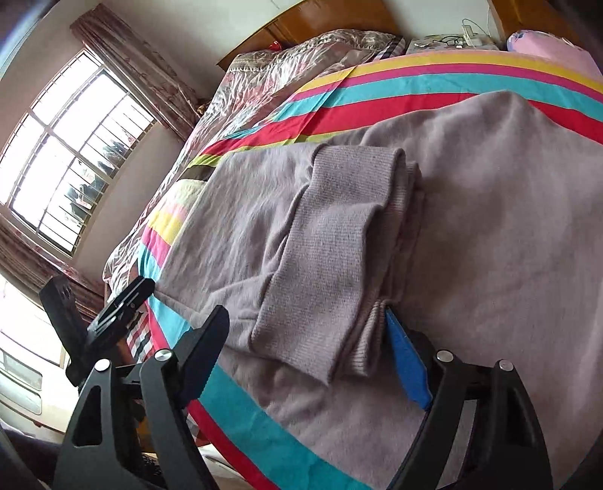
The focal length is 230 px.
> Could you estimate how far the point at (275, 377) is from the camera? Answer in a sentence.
Relative to the camera, the point at (275, 377) sits at a depth of 0.134 meters.
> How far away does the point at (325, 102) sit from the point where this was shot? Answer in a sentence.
The camera is separated from the point at (325, 102) by 0.304 meters.
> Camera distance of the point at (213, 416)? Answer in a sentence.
The camera's distance to the point at (213, 416) comes out to 0.150 meters.
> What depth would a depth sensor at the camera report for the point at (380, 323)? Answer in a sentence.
The distance between the lens and the point at (380, 323) is 0.099 meters.
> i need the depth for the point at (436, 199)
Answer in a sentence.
The range from the camera to the point at (436, 199) is 0.126 meters.
